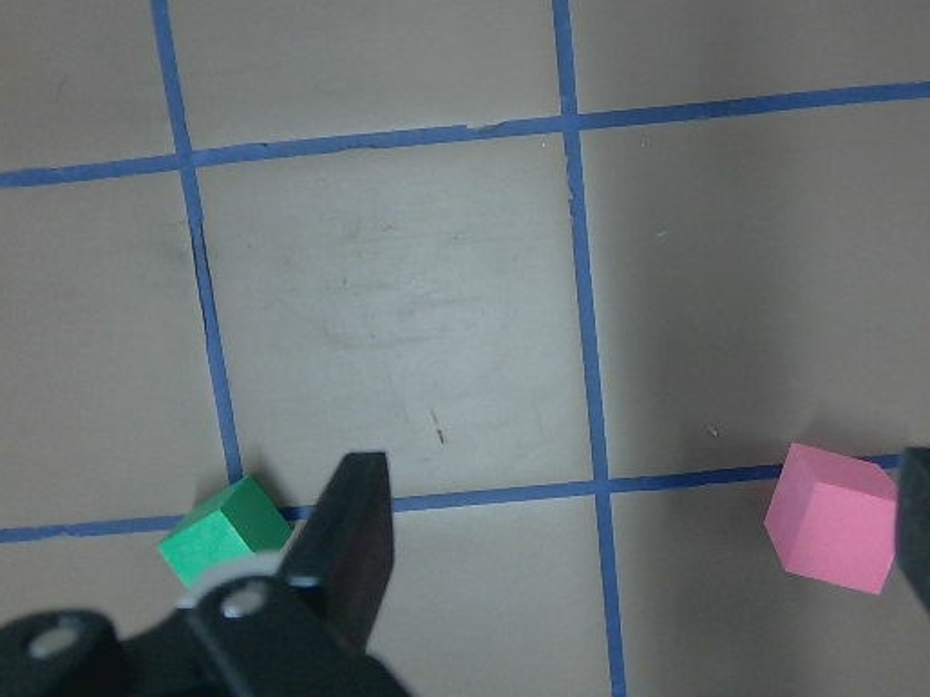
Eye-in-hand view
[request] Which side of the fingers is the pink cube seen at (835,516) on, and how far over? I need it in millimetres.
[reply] right: 128
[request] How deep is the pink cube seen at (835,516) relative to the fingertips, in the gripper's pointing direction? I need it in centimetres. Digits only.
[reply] 30.5
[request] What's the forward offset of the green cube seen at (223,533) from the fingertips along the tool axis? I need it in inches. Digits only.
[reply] 12.3
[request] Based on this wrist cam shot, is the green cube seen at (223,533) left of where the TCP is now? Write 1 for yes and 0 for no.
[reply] 1
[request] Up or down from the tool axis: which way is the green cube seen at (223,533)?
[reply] down
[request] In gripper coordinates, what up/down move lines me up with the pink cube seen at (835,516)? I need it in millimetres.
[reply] down: 177
